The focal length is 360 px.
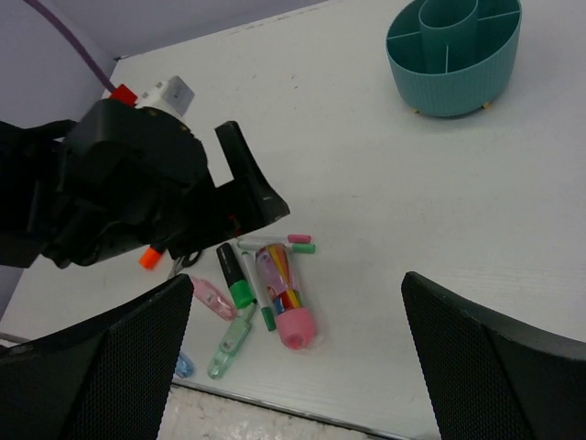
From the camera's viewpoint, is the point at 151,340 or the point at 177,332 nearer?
the point at 151,340

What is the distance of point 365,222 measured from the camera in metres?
0.47

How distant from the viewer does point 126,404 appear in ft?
0.30

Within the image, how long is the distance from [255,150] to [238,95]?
14.8 cm

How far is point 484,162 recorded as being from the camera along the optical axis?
43.7 centimetres

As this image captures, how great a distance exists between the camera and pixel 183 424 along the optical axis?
1.493 ft

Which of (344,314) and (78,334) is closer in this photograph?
(78,334)

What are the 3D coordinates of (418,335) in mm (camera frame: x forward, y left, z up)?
(127, -42, -39)

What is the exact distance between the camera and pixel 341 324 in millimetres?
431

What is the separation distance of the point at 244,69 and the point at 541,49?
494mm

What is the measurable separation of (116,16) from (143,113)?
846 millimetres

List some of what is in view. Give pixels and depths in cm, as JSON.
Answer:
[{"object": "pink-capped glue stick tube", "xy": [285, 293], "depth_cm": 43.3}, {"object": "black-and-green highlighter", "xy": [233, 273], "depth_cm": 50.6}, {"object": "teal organizer", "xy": [453, 50], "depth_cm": 41.5}]

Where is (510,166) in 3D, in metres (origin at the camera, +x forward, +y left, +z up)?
(0.423, -0.249, 0.070)

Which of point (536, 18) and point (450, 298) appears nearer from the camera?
point (450, 298)

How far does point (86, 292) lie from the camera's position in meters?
0.64

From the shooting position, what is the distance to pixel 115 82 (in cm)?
90.5

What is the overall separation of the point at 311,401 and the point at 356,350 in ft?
0.25

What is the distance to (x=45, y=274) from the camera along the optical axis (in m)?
0.71
